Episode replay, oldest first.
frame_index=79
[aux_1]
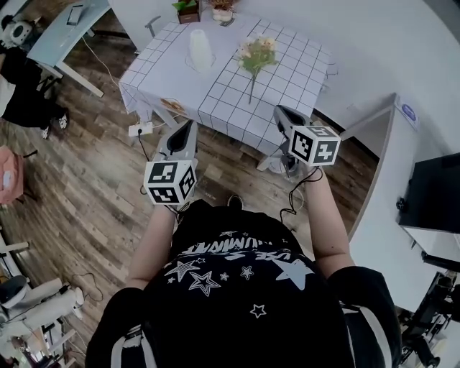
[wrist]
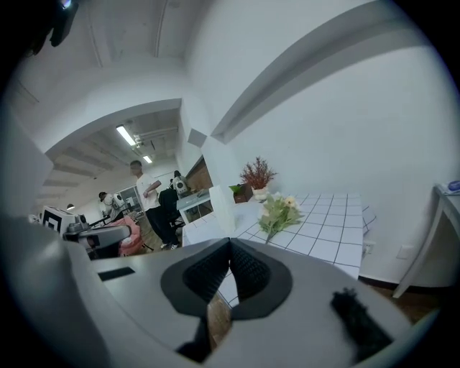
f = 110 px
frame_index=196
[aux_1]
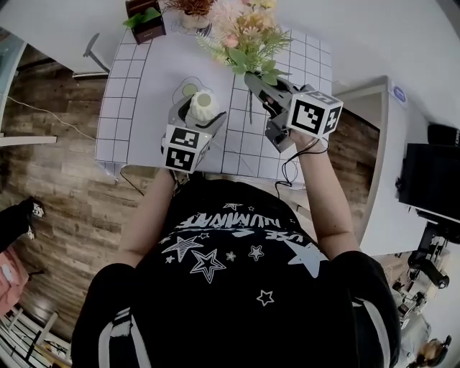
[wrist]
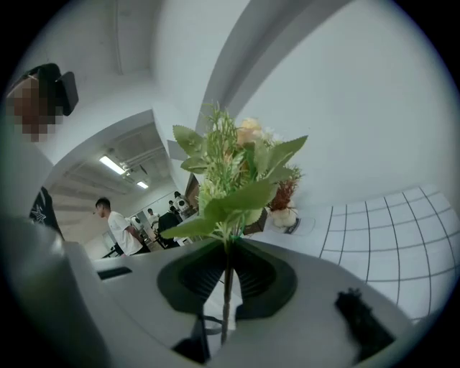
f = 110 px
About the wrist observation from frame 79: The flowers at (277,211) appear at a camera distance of 0.339 metres.
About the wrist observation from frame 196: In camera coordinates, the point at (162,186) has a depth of 4.999 metres.
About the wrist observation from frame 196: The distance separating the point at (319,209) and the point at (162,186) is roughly 6.051 metres.
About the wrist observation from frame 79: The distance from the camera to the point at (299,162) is 0.602 metres.
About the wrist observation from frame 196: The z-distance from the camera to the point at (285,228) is 0.371 metres.
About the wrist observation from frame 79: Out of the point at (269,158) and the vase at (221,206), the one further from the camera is the point at (269,158).
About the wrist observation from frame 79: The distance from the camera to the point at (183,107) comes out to 1.173 metres.
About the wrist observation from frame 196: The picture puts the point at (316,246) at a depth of 0.221 metres.
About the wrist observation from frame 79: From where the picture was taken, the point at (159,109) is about 1.165 metres away.
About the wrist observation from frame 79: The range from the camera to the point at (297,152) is 0.594 metres.
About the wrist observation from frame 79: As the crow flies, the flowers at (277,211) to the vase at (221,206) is 0.214 metres.
